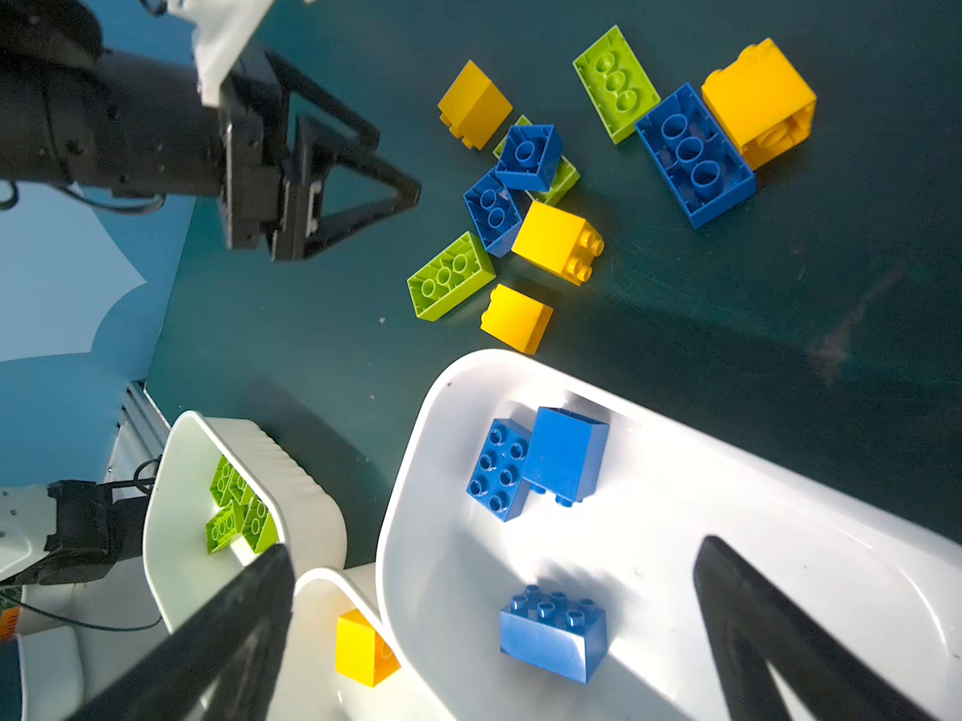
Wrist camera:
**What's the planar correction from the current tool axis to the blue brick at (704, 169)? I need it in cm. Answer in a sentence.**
Move the gripper 11.5 cm right and 6.5 cm up.

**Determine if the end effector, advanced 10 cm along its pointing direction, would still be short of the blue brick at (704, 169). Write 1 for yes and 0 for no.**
1

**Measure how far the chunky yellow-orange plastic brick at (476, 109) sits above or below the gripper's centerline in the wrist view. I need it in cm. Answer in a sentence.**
You need 9.2 cm up.

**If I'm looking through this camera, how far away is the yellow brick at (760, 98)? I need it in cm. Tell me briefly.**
Estimated at 18.6 cm.

